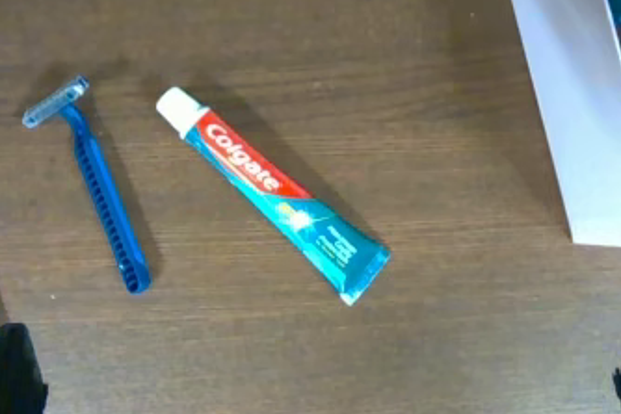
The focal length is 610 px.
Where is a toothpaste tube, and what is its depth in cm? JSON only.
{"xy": [341, 251], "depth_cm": 31.3}
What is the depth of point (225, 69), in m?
0.34
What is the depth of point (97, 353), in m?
0.31
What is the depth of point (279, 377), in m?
0.31
